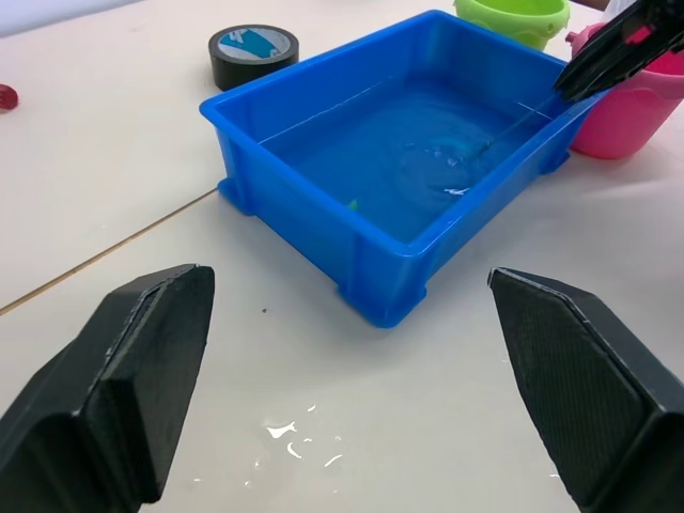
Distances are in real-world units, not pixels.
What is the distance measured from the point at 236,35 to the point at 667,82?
39.5cm

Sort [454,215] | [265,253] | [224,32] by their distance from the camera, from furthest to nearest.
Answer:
[224,32] > [265,253] > [454,215]

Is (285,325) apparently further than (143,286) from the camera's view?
Yes

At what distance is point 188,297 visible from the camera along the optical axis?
8.4 centimetres

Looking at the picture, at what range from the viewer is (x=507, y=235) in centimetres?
33.4

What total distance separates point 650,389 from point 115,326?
0.079 meters

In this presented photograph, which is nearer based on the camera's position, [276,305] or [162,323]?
[162,323]

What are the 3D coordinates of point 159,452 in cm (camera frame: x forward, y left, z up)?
(6.8, 3.0, -3.3)

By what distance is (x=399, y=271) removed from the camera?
0.724 feet

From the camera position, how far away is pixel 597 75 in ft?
0.935

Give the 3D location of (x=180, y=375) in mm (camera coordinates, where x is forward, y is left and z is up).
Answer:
(77, 30, -22)

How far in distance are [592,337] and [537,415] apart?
0.023m

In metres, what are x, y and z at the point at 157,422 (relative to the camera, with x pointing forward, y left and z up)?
(0.067, 0.029, -0.027)

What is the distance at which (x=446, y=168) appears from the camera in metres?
0.360

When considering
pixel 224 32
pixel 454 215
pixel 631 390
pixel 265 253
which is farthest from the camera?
pixel 224 32

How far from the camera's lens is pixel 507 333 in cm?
9.5

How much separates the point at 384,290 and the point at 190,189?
18.9 cm

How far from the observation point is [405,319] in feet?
0.912

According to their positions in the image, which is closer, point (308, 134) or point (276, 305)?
point (276, 305)

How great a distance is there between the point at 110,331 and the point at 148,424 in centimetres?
1.5

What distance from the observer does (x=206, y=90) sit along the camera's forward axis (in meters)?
0.434

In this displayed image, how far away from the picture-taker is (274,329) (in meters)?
0.269

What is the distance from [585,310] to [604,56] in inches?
11.36
